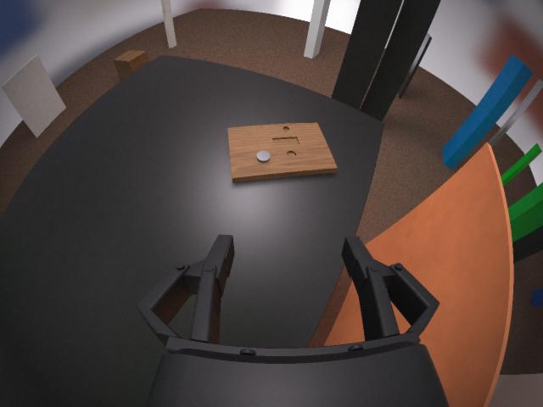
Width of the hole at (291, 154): 19 mm
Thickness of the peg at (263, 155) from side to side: 26 mm
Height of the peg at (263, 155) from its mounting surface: 7 mm
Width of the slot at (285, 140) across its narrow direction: 22 mm
